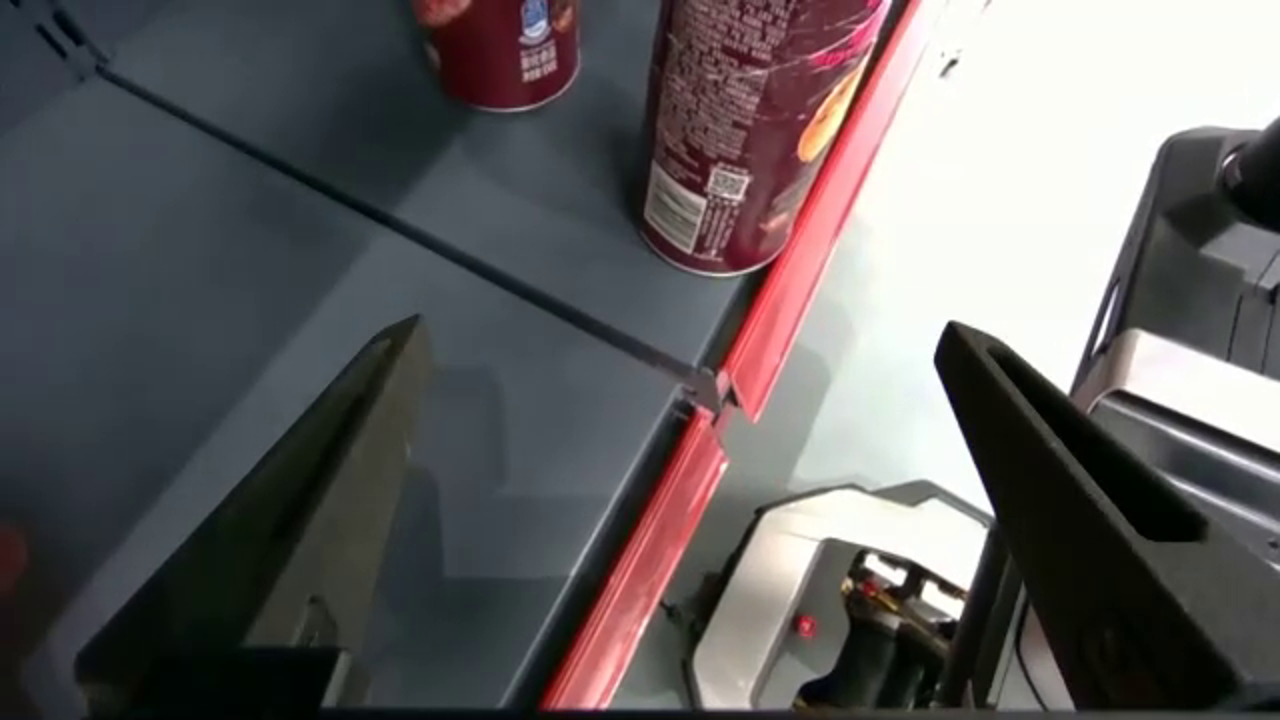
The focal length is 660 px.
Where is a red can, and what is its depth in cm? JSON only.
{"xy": [757, 59], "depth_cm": 17.2}
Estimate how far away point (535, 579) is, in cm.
21.7
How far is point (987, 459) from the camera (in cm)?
11.1
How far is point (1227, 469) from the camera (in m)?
0.395
